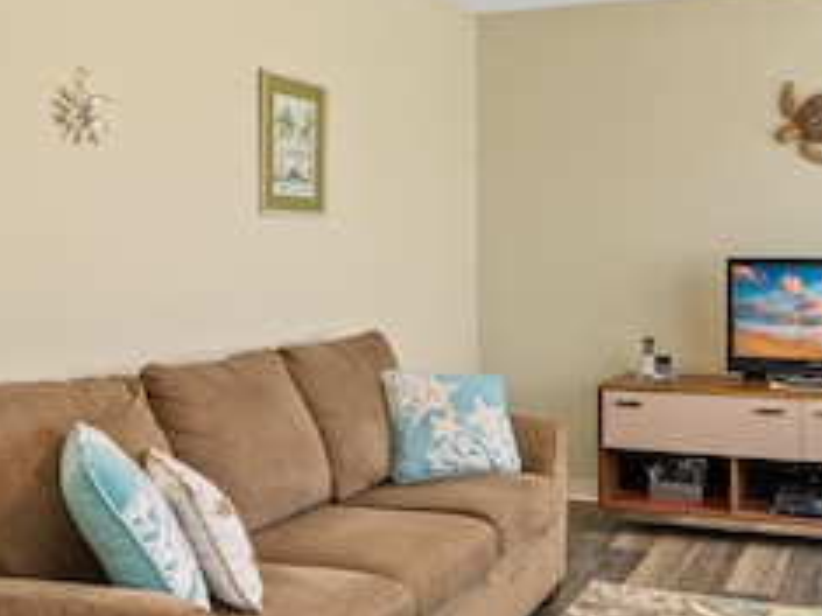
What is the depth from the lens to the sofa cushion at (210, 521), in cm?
214.5
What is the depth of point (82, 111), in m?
2.801
